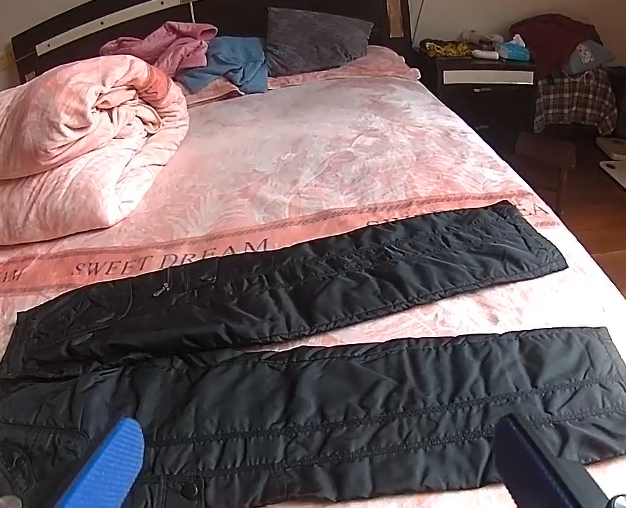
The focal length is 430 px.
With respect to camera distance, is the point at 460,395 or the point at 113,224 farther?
the point at 113,224

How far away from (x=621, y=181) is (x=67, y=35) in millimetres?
2763

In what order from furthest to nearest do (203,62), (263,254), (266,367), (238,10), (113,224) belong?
(238,10) → (203,62) → (113,224) → (263,254) → (266,367)

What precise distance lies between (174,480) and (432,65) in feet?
5.976

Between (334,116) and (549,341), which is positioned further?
(334,116)

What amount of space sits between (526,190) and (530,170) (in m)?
0.826

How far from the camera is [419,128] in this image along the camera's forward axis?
1.098 m

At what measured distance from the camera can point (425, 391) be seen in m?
0.458

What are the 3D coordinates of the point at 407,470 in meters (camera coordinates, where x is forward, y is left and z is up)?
(0.380, -0.095, -0.214)

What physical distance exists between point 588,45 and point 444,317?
1.929 m

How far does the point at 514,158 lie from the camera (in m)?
1.528

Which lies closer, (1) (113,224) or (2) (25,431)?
(2) (25,431)

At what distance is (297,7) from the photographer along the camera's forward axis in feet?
5.662

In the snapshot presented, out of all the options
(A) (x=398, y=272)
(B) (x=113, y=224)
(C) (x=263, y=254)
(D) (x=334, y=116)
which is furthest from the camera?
(D) (x=334, y=116)

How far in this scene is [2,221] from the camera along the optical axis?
2.856ft

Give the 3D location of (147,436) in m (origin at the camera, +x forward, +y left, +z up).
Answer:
(0.453, 0.200, -0.215)

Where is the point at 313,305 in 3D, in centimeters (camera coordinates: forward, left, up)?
(58.8, 0.0, -7.1)

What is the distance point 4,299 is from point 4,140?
15.17 inches

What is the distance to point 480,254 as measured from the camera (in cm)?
64.4

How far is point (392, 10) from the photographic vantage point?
5.764ft

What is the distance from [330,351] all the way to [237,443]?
0.163 meters

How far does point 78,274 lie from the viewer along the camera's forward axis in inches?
30.53

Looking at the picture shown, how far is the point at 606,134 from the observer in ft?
6.324
